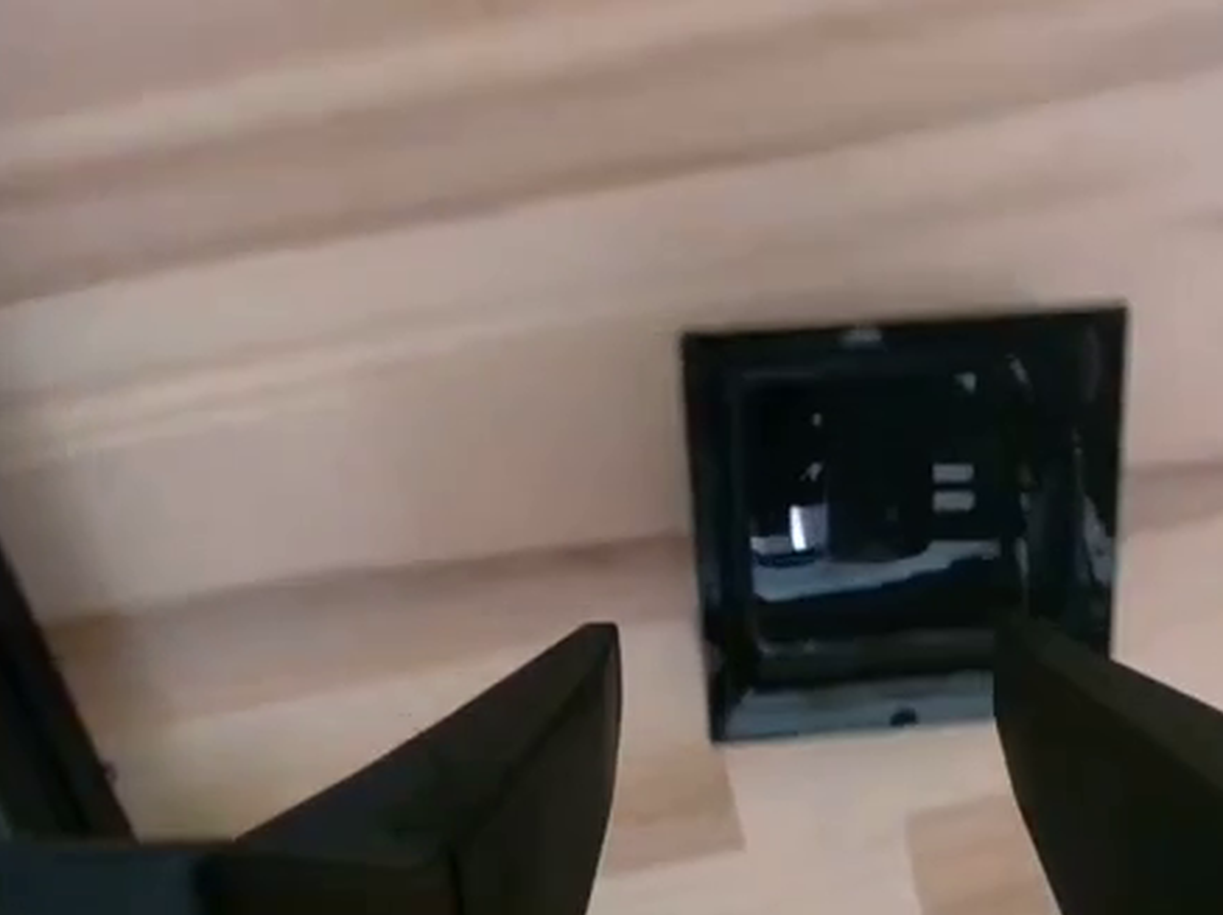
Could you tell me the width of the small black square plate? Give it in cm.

6.3 cm.

